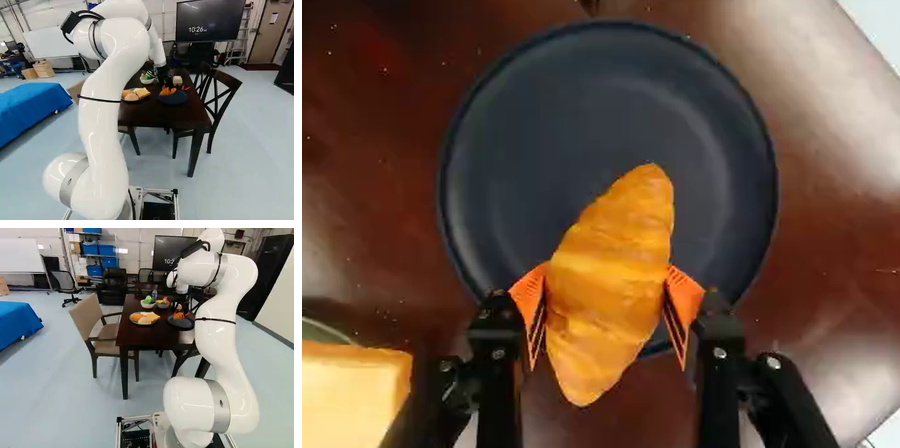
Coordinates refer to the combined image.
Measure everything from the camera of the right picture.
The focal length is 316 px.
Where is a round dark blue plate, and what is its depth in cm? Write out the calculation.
Location: (550, 121)
Opposite edges: (439, 160), (773, 160)
Span in pixels = 773 - 439 = 334 px
Physical span ~ 24.9 cm
Depth = focal length * physical span / span in pixels = 316 * 24.9 / 334 = 23.6 cm
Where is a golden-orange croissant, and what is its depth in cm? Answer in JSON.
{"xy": [609, 281], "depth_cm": 15.2}
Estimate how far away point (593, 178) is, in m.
0.247
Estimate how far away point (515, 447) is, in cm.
9.2
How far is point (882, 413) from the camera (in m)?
0.272
